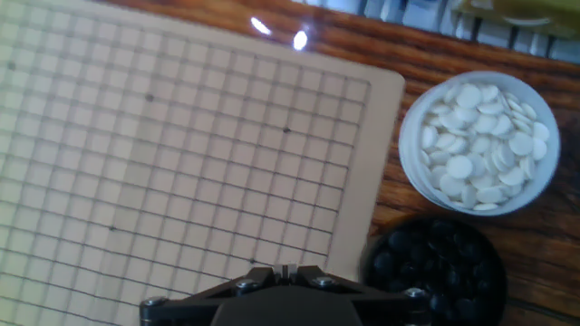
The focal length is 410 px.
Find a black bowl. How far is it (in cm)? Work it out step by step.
Pixel: (435, 271)
Edge pixels: (385, 235), (504, 307)
Span in pixels = sqrt((504 - 385)^2 + (307 - 235)^2) = 139 px
True span ≈ 12.1 cm
Distance = focal length * true span / span in pixels = 410 * 12.1 / 139 = 35.7 cm
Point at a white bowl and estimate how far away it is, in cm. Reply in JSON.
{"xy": [479, 140], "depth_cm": 37.0}
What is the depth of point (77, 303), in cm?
39.4
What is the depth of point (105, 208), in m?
0.400
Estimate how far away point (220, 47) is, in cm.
41.1
